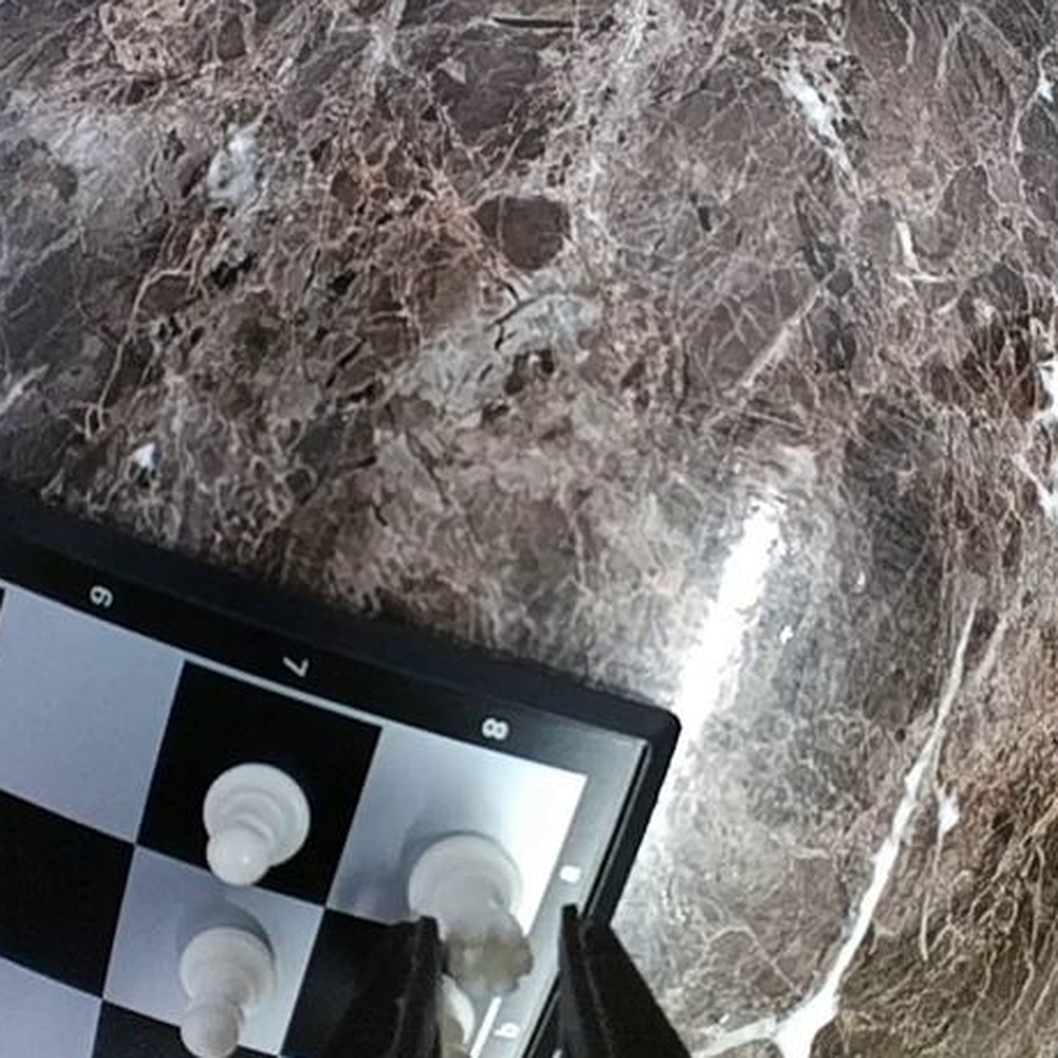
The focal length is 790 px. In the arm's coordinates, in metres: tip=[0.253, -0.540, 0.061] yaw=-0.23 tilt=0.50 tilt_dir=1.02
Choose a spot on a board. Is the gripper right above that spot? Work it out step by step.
Board: pixel (49, 679)
Going straight down, the gripper lands at: (500, 950)
Error right in the image ≈ -0.066 m
Error up in the image ≈ 0.034 m
Image right, in the arm's axes = (cos(yaw), sin(yaw)) = (cos(-0.23), sin(-0.23)) = (0.974, -0.228)
Image up, in the arm's axes = (-sin(yaw), cos(yaw)) = (0.228, 0.974)
Move = error right * image right + error up * image up = -0.066 * (0.974, -0.228) + 0.034 * (0.228, 0.974) = (-0.057, 0.048) m
Target = tip + move = (0.253, -0.540) + (-0.057, 0.048) = (0.196, -0.492) m
Distance to move = sqrt((-0.057)^2 + 0.048^2) = 0.075 m
Lined up (within 0.02 m)? 0.075 >= 0.02, so no
